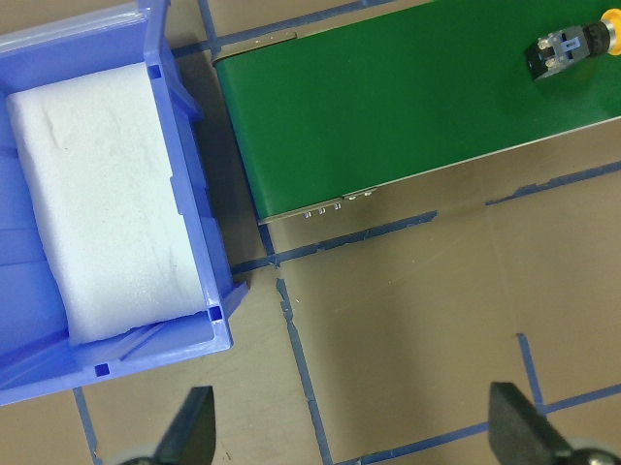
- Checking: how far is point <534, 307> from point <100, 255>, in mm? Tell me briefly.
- approx 462 millimeters
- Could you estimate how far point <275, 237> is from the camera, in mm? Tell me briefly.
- Point <275, 237> sits about 485 millimeters away.
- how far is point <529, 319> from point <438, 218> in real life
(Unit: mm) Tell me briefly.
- Estimated: 150 millimeters.
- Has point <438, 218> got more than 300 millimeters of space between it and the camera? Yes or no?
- yes
